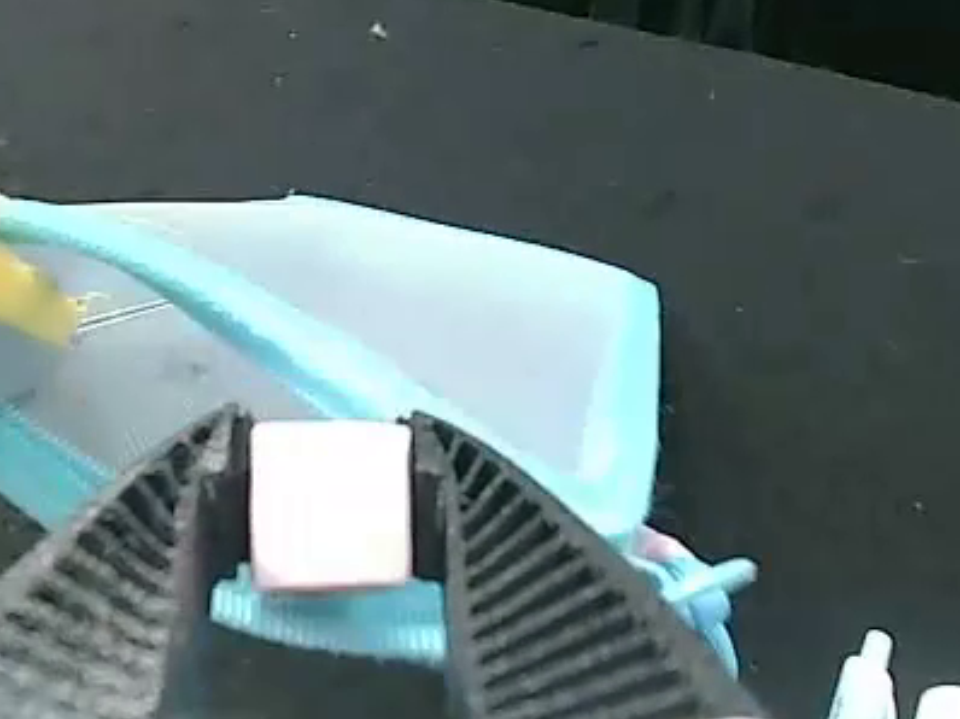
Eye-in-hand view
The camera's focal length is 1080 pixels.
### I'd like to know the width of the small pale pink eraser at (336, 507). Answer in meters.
0.018m

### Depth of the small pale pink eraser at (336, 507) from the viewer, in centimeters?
12.5cm

